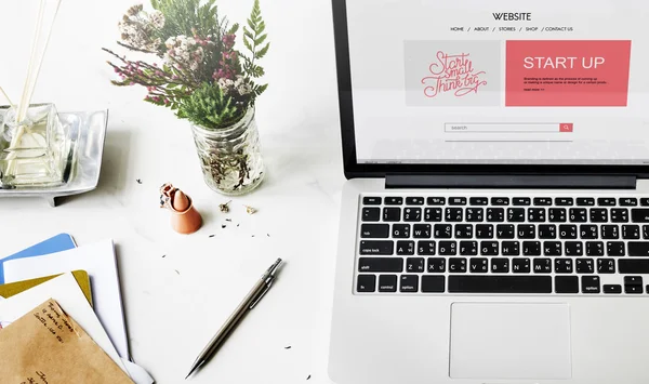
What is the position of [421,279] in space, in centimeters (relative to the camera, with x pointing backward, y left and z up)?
(-94, -11, -10)

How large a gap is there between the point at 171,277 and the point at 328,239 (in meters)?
0.20

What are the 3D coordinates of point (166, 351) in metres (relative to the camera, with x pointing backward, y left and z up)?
(-0.95, 0.18, -0.18)

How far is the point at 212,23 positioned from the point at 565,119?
413mm

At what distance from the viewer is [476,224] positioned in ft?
3.20

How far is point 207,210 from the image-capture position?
1.07m

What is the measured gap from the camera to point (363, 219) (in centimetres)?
99

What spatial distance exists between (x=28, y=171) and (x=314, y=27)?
464 mm

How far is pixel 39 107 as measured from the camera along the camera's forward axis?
1080 millimetres

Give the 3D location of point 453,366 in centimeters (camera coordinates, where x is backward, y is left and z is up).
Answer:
(-90, -14, -19)

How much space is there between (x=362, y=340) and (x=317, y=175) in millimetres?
261

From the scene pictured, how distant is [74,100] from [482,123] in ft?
1.97

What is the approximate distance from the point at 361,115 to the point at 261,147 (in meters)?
0.21

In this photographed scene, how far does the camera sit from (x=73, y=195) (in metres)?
1.10

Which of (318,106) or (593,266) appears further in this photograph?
(318,106)

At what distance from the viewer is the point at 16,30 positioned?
1.31 metres

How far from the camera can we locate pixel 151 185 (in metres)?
1.11

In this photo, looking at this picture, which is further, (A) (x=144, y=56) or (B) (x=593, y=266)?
(A) (x=144, y=56)

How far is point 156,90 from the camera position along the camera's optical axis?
3.17 feet

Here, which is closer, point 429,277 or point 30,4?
point 429,277

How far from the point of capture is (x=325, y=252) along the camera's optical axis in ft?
3.33
